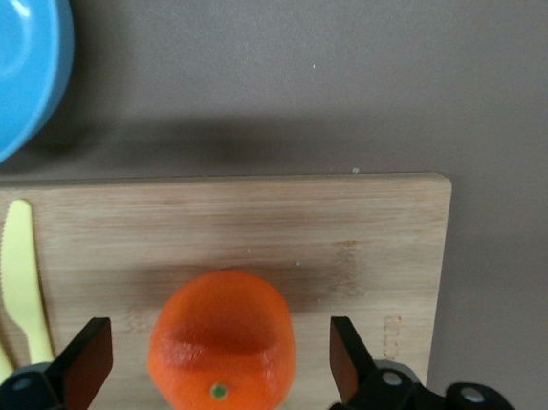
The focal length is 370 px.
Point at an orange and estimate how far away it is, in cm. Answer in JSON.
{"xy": [221, 337], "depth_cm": 16.6}
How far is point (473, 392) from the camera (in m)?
0.094
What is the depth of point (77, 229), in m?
0.202
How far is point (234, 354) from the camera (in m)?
0.164
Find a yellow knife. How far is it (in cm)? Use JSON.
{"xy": [25, 276], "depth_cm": 20.6}
